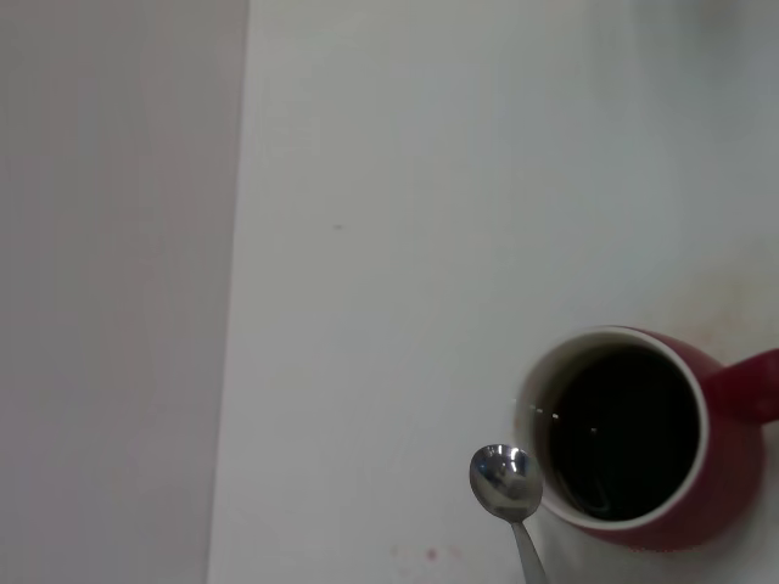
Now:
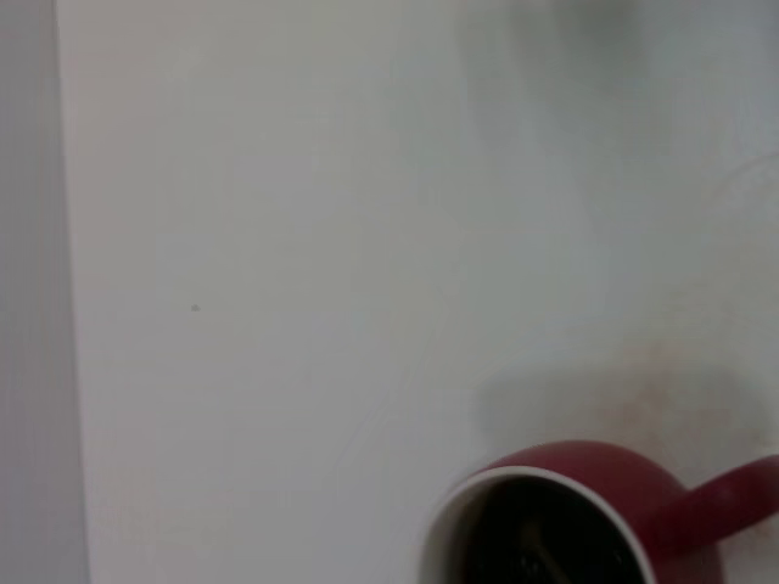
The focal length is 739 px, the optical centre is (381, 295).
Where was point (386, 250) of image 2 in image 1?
[512, 190]
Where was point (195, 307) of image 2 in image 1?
[339, 226]
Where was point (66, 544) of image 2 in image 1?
[206, 403]
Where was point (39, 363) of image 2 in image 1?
[206, 256]
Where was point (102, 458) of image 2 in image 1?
[243, 342]
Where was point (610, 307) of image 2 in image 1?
[700, 247]
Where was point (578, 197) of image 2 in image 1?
[687, 157]
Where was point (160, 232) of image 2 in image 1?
[318, 164]
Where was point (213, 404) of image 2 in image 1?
[344, 306]
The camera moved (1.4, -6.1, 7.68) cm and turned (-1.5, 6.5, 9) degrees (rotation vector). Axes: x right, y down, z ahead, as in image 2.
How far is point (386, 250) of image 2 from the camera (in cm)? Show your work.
Match in image 1: (512, 190)
Lens distortion: small
Without the rotation = (512, 190) rotated by (1.5, -6.5, -9) degrees = (408, 159)
Shift in y = 159 - 250 = -91 px
Pixels from centre = 159 - 295 = -136 px
Depth = (focal length × move down - pixels from centre × move ahead) / shift = (739 × (-6.1) - (-136) × 7.68) / (-91) = (-4507.9 - (-1044.48)) / (-91) = -3463.42 / (-91) = 38.1 cm
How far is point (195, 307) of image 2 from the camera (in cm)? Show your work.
Match in image 1: (339, 226)
Lens distortion: small
Without the rotation = (339, 226) rotated by (1.5, -6.5, -9) degrees = (242, 220)
Shift in y = 220 - 307 = -87 px
Pixels from centre = 220 - 295 = -75 px
Depth = (focal length × move down - pixels from centre × move ahead) / shift = (739 × (-6.1) - (-75) × 7.68) / (-87) = (-4507.9 - (-576)) / (-87) = -3931.9 / (-87) = 45.2 cm
